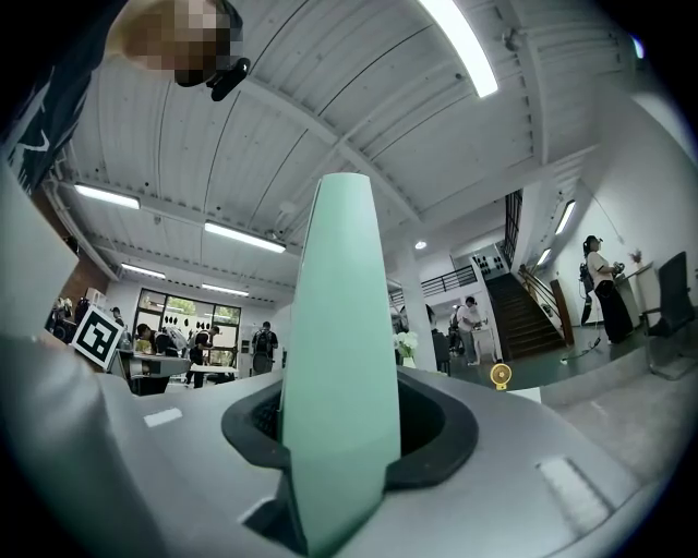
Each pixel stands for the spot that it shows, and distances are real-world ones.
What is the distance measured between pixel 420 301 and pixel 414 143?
1904mm

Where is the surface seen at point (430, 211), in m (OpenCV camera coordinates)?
(1.219, -1.045, 2.220)

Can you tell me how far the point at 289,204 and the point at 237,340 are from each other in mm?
5294

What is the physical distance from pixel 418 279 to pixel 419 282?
0.169 feet

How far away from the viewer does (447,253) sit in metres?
6.836

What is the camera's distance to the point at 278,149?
53.59 inches

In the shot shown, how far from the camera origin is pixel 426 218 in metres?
2.246

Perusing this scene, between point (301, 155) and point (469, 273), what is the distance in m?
7.290

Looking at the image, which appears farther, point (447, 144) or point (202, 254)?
point (202, 254)

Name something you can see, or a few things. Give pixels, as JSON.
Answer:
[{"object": "folder", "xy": [339, 361]}]

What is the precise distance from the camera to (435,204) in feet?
7.134

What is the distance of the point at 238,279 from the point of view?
3.719m

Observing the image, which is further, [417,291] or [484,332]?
[484,332]

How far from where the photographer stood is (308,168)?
5.290 feet

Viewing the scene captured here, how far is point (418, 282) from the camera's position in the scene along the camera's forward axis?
2.222 metres

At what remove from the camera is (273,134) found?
1204 mm

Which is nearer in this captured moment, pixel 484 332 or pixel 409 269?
pixel 409 269

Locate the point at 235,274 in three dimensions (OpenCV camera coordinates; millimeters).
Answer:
(-2823, -185, 3619)
